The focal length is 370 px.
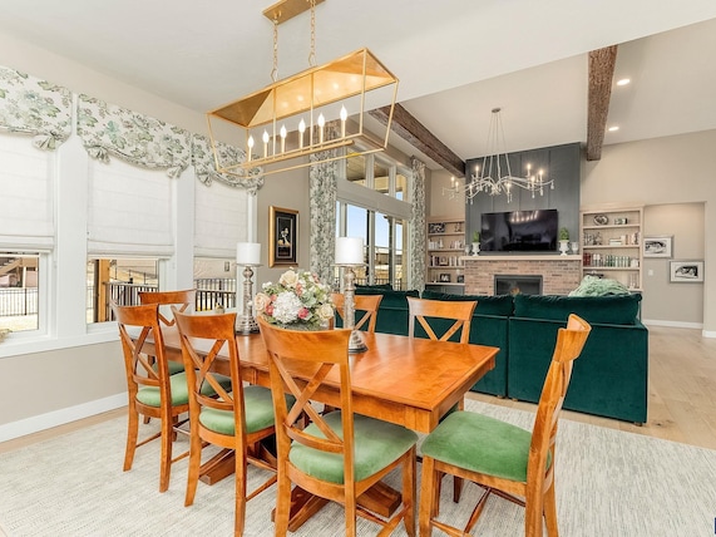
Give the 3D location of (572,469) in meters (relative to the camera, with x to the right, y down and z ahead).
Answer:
(1.29, 1.21, 2.17)

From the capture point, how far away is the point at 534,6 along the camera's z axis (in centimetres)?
229

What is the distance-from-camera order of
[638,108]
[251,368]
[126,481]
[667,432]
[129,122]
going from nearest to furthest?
[251,368]
[126,481]
[667,432]
[129,122]
[638,108]

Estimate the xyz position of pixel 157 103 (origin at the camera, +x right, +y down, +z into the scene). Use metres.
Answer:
(-1.89, -1.56, 3.53)

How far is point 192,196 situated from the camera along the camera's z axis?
3.80 meters

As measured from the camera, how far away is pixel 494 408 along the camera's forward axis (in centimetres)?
312

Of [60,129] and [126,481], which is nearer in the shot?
[126,481]

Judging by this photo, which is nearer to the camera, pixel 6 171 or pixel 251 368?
pixel 251 368

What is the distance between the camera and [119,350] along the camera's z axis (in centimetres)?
333

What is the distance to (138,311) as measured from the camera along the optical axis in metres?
1.88

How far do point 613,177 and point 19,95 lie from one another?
8.63 m

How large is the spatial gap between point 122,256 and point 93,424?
54.8 inches

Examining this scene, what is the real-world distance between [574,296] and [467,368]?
210cm

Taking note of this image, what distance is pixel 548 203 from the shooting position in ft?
22.8

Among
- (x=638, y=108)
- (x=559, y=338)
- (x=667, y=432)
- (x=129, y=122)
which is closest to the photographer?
(x=559, y=338)

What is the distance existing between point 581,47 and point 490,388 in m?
2.84

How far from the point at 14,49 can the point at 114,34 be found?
752 millimetres

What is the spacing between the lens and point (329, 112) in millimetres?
3951

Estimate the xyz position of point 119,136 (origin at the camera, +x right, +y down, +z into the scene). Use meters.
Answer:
(-2.05, -1.14, 3.22)

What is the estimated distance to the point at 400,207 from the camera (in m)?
7.27

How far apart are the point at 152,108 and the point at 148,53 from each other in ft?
2.33

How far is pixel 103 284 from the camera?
3382mm

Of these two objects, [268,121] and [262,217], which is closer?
[268,121]
